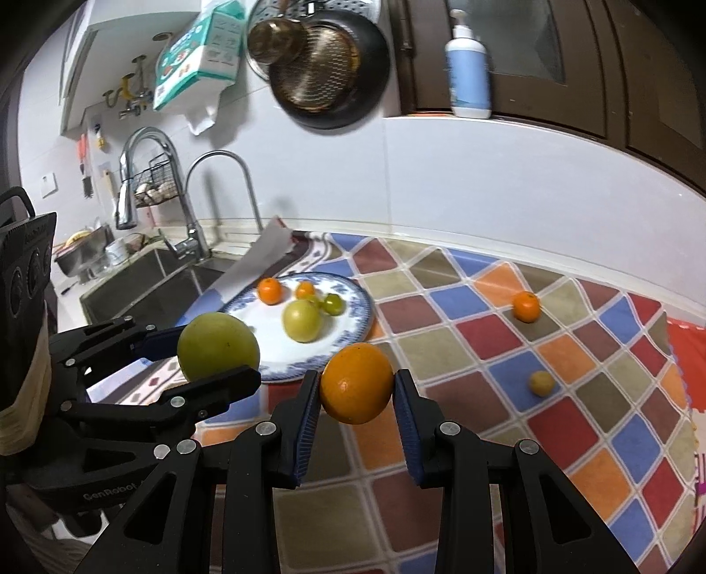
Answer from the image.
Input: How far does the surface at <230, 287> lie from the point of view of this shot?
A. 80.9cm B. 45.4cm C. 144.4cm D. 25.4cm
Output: B.
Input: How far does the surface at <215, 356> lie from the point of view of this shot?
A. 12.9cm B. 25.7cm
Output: A.
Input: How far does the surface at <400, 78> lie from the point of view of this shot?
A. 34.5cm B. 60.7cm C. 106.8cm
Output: A.
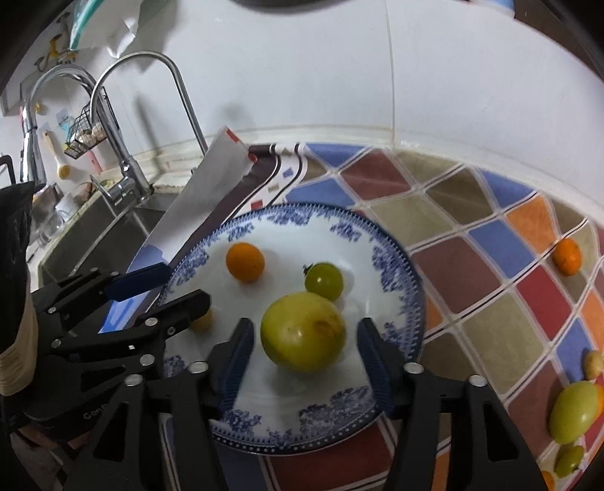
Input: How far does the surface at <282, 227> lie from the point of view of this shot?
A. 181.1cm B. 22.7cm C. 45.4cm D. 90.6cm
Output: B.
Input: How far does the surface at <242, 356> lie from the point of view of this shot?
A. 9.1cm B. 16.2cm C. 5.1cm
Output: A.
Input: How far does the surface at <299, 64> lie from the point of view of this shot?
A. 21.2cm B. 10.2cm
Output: A.
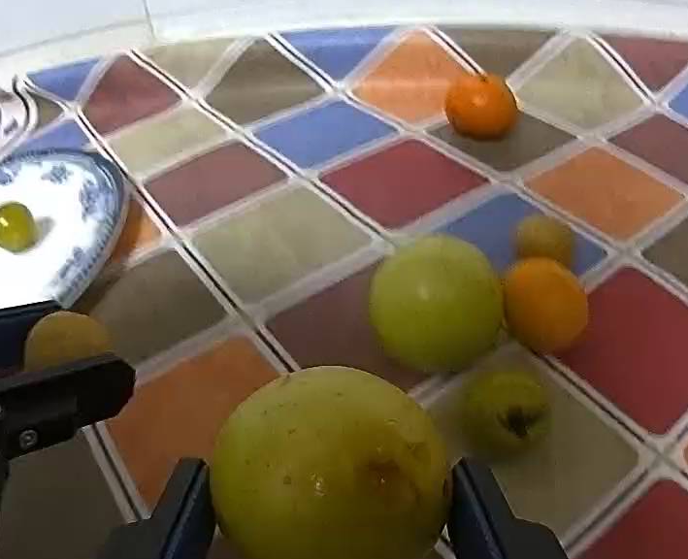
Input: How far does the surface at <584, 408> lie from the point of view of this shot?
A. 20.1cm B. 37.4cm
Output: A.
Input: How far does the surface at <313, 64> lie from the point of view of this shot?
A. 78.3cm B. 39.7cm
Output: B.
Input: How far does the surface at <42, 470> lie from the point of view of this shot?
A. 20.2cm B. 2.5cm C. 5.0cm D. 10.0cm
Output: A.
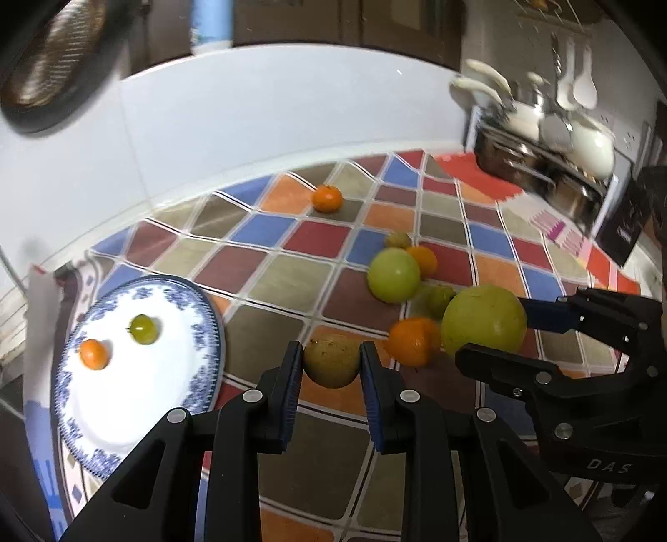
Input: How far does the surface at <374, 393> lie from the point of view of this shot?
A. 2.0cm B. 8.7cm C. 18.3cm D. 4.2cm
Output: B.
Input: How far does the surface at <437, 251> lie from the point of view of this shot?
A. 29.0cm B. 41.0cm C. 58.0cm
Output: A.
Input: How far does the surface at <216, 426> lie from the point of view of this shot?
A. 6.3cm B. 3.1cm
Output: A.
